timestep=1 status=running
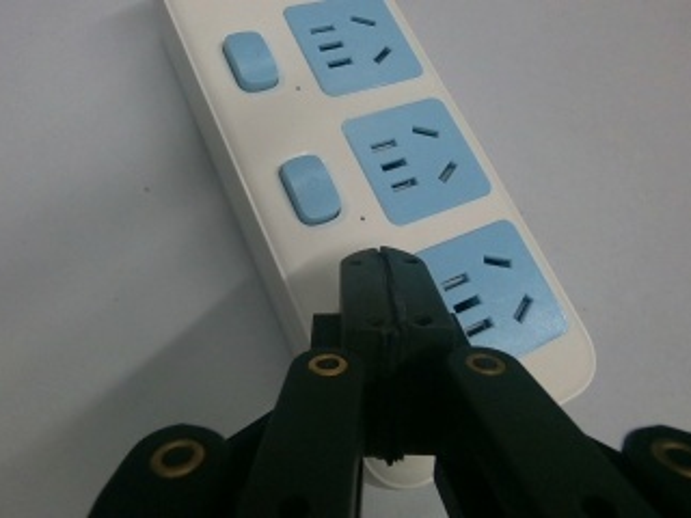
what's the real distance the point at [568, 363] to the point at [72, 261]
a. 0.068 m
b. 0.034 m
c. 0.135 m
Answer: c. 0.135 m
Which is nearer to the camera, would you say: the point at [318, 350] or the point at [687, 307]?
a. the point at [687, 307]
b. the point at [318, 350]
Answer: b. the point at [318, 350]
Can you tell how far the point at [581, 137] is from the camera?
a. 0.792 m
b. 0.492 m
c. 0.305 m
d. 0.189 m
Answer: d. 0.189 m
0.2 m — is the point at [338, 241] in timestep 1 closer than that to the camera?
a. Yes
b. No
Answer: a. Yes
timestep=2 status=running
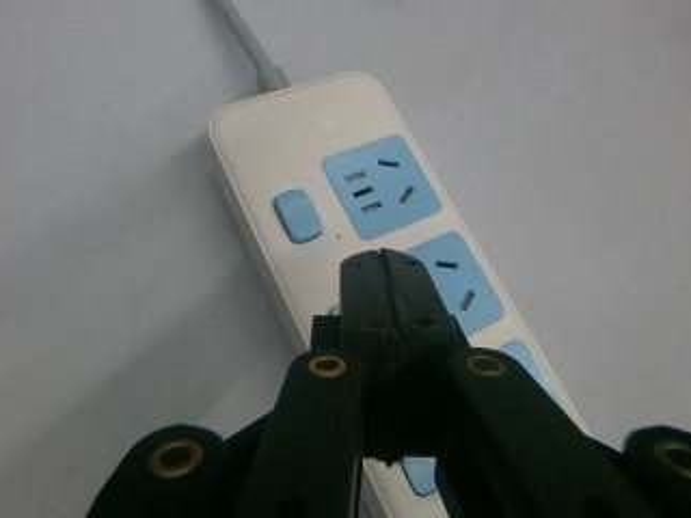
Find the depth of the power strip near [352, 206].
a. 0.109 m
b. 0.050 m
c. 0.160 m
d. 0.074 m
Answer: c. 0.160 m
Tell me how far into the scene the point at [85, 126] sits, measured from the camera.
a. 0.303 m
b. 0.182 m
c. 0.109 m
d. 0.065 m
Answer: b. 0.182 m
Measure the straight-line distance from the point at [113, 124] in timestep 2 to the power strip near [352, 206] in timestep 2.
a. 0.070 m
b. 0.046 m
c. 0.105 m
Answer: c. 0.105 m
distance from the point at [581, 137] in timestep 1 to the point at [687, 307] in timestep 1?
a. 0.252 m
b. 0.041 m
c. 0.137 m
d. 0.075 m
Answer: d. 0.075 m
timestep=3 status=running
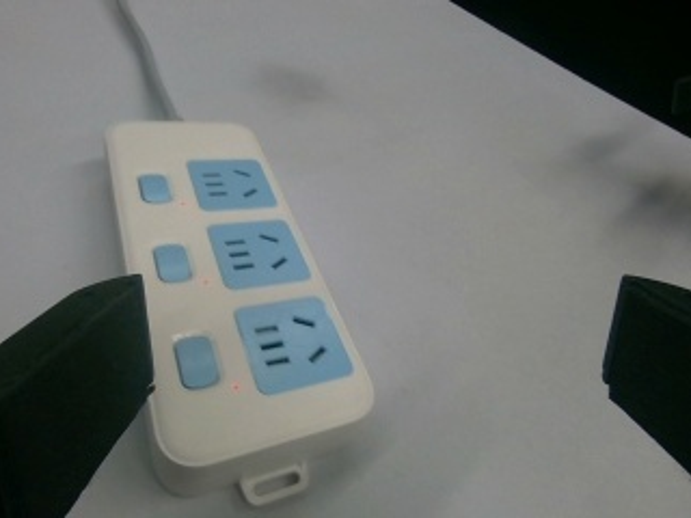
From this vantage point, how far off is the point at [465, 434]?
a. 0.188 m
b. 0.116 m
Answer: a. 0.188 m
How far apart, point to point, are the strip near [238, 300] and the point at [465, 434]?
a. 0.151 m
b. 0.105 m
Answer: b. 0.105 m
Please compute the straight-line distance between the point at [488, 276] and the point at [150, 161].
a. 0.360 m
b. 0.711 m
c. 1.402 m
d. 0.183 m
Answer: d. 0.183 m
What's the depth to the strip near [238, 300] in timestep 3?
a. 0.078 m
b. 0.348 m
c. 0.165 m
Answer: c. 0.165 m
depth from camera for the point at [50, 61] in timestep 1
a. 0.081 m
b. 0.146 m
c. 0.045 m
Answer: b. 0.146 m
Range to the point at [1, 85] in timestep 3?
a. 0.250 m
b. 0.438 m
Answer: a. 0.250 m
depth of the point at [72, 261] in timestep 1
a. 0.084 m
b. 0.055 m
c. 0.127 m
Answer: c. 0.127 m
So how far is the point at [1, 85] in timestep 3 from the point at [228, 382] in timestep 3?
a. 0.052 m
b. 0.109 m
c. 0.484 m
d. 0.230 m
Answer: d. 0.230 m
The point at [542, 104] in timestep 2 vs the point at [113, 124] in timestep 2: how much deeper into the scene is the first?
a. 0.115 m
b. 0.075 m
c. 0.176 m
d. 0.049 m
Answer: d. 0.049 m
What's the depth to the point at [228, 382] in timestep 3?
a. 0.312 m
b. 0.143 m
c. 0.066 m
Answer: b. 0.143 m
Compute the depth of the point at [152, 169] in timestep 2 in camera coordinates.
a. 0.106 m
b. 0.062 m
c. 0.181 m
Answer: c. 0.181 m
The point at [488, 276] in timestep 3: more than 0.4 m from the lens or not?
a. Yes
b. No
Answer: b. No
